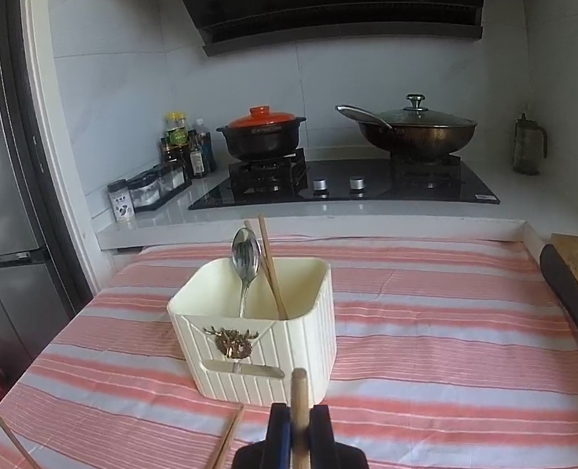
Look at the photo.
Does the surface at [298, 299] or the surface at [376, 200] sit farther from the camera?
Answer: the surface at [376, 200]
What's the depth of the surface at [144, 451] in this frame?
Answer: 338 millimeters
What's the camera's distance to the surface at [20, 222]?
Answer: 895 millimeters
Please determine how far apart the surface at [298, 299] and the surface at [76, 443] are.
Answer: 337 millimeters
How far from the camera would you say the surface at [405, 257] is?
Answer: 670 millimeters
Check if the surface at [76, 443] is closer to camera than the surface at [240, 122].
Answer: yes
